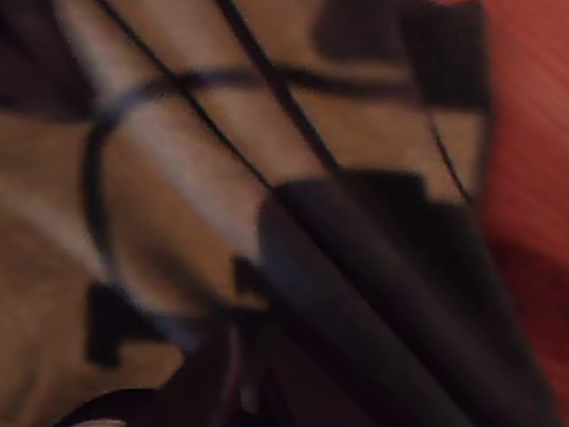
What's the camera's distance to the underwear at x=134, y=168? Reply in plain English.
The photo places the underwear at x=134, y=168 at a depth of 21.4cm.
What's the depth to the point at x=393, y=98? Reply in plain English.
From the viewpoint of this photo, the point at x=393, y=98 is 20.1cm away.
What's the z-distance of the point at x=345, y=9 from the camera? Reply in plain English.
The point at x=345, y=9 appears at a camera distance of 20.4cm.
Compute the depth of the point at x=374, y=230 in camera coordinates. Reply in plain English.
The point at x=374, y=230 has a depth from the camera of 19.5cm.
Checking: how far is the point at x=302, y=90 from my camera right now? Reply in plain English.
The depth of the point at x=302, y=90 is 20.3cm.
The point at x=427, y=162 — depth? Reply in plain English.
The z-distance from the camera to the point at x=427, y=162 is 20.1cm.
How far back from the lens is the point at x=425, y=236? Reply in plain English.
The range from the camera to the point at x=425, y=236 is 20.0cm.
